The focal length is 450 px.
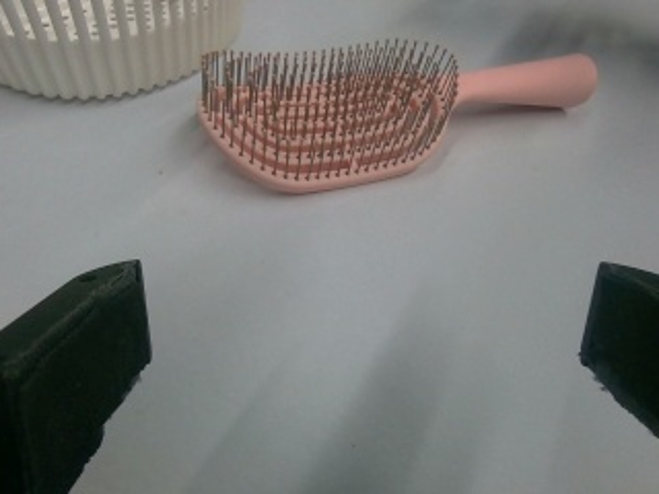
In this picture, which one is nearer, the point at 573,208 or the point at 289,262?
the point at 289,262

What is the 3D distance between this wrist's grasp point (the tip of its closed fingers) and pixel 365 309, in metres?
0.056

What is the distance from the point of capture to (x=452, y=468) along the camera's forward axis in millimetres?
138

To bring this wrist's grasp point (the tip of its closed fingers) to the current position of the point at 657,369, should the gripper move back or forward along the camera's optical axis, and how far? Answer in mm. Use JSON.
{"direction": "back", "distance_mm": 52}

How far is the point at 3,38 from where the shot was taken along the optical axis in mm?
177

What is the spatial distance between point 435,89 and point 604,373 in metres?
0.189

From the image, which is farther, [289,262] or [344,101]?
[344,101]

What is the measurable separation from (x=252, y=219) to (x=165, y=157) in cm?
5.1

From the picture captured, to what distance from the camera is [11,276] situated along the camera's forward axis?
0.495 ft

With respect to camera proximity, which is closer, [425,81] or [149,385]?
[149,385]

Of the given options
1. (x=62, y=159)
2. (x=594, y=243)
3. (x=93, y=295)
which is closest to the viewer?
(x=93, y=295)

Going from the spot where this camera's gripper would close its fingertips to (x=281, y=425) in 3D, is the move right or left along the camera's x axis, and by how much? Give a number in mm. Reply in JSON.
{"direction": "left", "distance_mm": 23}

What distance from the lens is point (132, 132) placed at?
7.96 inches

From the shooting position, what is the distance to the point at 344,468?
132 millimetres

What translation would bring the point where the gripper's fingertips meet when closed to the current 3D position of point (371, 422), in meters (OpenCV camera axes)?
(0.005, 0.048, 0.028)

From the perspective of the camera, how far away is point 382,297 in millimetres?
171

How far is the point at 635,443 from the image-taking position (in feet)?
0.500

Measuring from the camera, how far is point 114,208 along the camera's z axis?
17.5 cm

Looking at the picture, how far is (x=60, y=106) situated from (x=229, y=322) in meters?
0.138

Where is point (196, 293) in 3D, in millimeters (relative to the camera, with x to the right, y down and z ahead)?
(-47, 17, 159)

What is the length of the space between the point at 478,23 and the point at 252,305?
0.292 meters

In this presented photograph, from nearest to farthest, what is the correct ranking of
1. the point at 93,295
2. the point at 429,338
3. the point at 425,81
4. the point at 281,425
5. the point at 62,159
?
1. the point at 93,295
2. the point at 281,425
3. the point at 429,338
4. the point at 62,159
5. the point at 425,81

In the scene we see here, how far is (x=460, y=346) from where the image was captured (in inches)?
6.46

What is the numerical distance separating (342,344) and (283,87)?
5.22 inches

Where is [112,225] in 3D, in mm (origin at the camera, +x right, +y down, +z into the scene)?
(-83, -8, 170)

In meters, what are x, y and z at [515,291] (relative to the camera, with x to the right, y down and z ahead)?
(0.076, 0.018, 0.184)

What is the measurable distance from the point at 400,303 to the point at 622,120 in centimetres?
21.9
